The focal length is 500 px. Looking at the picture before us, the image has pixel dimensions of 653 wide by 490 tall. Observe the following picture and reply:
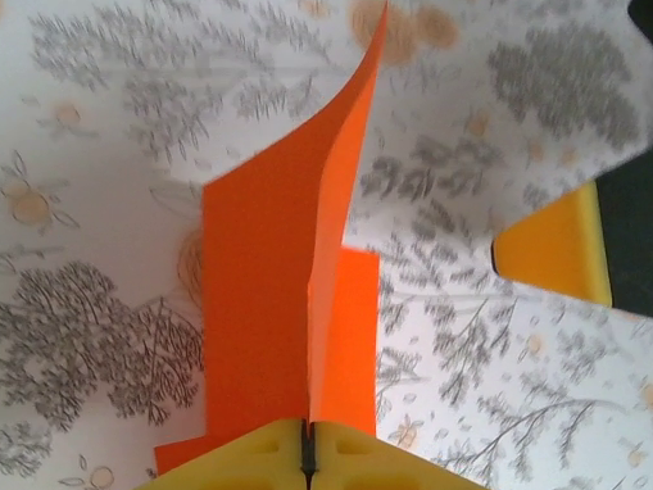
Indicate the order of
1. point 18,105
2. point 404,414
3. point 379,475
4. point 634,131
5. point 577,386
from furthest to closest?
point 634,131 → point 577,386 → point 404,414 → point 18,105 → point 379,475

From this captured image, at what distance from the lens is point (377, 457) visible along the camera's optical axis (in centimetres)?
7.5

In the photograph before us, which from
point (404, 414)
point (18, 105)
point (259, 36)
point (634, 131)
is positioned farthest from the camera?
point (634, 131)

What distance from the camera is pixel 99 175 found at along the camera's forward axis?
0.197m

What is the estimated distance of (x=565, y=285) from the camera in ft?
0.479

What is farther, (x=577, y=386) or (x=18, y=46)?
(x=577, y=386)

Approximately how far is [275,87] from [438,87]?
105 mm

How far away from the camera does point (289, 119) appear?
247mm

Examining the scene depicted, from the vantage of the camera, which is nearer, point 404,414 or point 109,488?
point 109,488

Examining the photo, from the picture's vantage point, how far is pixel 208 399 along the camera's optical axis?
7.10 inches

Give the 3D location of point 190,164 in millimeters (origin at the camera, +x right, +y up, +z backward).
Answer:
(-60, 35, -217)

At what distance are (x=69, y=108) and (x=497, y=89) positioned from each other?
249mm

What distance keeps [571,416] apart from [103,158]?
0.267 m

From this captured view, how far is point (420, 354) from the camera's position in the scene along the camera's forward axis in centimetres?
24.0

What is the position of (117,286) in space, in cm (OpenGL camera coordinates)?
(-8.1, -1.6, -18.8)

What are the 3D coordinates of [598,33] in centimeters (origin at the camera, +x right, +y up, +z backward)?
(20.7, 16.0, -39.6)

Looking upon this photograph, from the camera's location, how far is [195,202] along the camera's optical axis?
21.2cm

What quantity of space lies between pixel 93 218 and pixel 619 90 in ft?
1.245

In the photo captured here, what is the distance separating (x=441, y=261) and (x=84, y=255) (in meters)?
0.171

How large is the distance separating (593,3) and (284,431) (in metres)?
0.446

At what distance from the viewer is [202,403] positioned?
0.621 feet

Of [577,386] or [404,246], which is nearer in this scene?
[404,246]

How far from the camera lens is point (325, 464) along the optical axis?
0.238 ft
